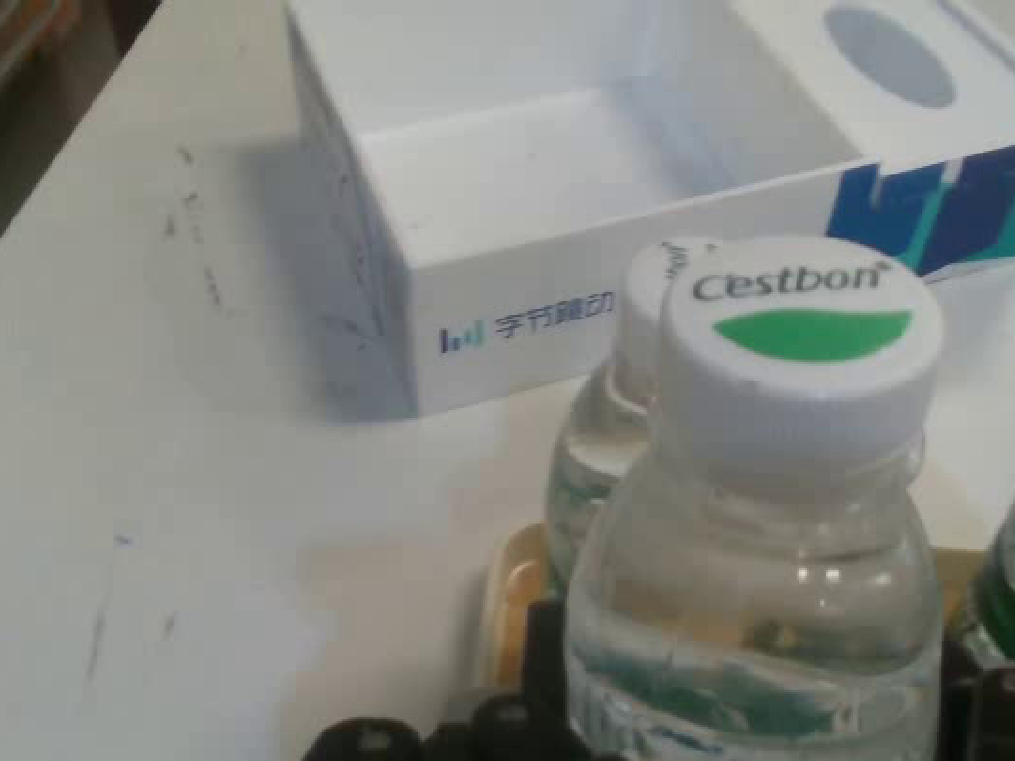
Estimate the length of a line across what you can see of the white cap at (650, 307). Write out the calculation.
Real size ≈ 3.2 cm
Edge pixels: (624, 368), (681, 237)
Apparent size = sqrt((681 - 624)^2 + (368 - 237)^2) = 143 px
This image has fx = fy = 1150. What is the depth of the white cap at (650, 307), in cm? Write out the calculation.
Distance from the camera = focal length * real size / apparent size = 1150 * 3.2 / 143 = 25.7 cm
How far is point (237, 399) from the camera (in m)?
0.479
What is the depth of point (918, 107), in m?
0.494
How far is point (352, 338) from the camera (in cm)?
50.4
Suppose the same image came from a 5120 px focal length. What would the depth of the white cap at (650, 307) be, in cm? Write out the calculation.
Distance from the camera = focal length * real size / apparent size = 5120 * 3.2 / 143 = 114.6 cm
